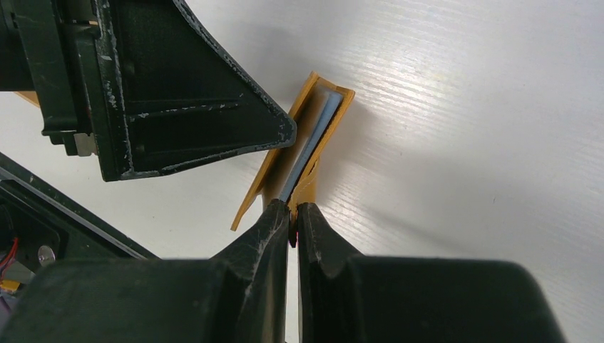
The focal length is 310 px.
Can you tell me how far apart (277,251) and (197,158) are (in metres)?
0.063

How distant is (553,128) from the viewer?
0.190 meters

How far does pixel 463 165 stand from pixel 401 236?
6.6 cm

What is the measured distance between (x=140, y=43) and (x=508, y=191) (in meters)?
0.222

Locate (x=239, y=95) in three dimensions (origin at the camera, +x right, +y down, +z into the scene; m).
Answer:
(-0.028, -0.034, 0.136)

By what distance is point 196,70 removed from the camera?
123mm

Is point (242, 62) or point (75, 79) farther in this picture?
point (242, 62)

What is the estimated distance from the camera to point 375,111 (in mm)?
225

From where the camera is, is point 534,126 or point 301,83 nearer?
point 534,126

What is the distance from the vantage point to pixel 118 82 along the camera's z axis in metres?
0.108

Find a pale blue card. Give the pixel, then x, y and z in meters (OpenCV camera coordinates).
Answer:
(313, 136), at (0.006, -0.019, 0.170)

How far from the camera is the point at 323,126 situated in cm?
17.1

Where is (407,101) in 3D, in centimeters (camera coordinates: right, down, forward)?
(7.4, -4.9, 21.7)

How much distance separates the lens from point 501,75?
0.643 feet

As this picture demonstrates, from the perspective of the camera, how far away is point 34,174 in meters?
0.369

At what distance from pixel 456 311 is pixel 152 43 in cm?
12.2

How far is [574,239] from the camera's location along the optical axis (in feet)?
0.628

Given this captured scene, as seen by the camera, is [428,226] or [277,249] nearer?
[277,249]
